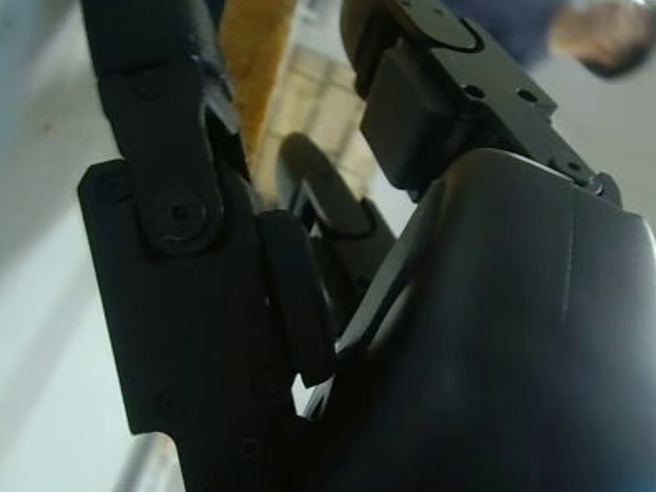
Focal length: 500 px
What depth would a depth sensor at the camera report for pixel (2,153)? I need it in metres. Round it.
Answer:
0.09 m.
Estimate, in the real 3D scene, the distance from pixel (2,153) to pixel (246,477). I need it in metres. Round it.
Answer:
0.07 m.
Find the distance between pixel (170,295) and the camera. I need it in metres. Round it.
Answer:
0.07 m.
What distance separates pixel (208,296) from the camera? I need it in metres. Round it.
Answer:
0.07 m.
Say whether pixel (185,113) is located less than 0.13 m from the camera that shot this.
Answer:
Yes.
For this image, determine the depth of pixel (482,441). I need it in metres. Round it.
Answer:
0.06 m.
what is distance of pixel (246,477) to the camera
I need it in metres. Round it.
Answer:
0.07 m.
Pixel (185,113) and pixel (482,441): distance? I need it in metres. Round it.
Answer:
0.06 m.
